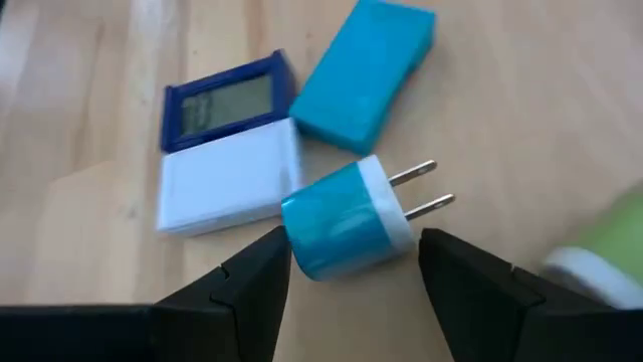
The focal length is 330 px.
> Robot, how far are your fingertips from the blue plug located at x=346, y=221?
16mm.
